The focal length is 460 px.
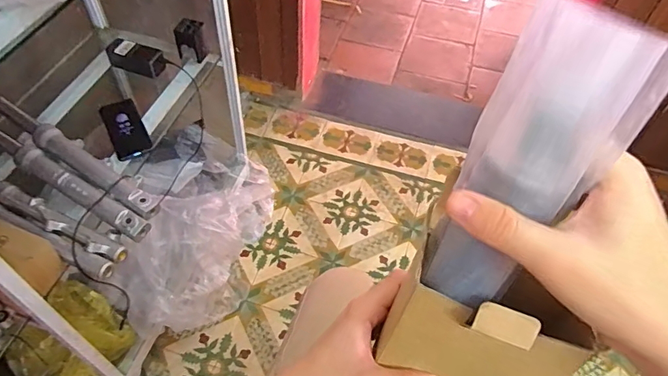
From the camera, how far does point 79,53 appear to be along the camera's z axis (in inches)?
43.65

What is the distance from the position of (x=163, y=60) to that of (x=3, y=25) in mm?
484

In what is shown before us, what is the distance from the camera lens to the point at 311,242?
1.370 meters

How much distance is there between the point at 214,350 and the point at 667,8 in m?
1.383

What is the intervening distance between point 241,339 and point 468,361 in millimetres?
978

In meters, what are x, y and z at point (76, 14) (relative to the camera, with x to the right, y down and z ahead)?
(-0.607, -0.406, 1.081)

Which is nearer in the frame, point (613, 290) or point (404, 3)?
point (613, 290)

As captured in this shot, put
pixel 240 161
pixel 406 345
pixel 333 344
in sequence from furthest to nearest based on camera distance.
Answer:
pixel 240 161 > pixel 333 344 > pixel 406 345

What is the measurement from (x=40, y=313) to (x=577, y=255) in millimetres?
788

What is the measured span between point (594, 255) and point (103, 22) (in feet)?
4.079

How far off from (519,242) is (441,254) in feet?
0.188

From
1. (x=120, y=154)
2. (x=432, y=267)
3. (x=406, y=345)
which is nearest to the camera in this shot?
(x=432, y=267)

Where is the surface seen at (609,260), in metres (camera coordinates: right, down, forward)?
(0.124, 0.034, 0.216)

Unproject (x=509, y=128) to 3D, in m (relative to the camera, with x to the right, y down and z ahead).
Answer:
(0.085, -0.028, 0.236)

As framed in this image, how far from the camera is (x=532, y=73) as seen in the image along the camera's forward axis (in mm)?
225

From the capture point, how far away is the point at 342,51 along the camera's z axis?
206.4cm

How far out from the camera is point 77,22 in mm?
1091

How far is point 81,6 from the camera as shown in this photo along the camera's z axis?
3.545 ft

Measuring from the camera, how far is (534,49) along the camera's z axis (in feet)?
0.737

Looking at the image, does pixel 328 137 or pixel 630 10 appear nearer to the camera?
pixel 630 10

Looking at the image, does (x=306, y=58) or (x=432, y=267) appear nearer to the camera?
(x=432, y=267)

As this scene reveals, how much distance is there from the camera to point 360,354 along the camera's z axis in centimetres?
34.4

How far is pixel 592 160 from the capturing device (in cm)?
22.0
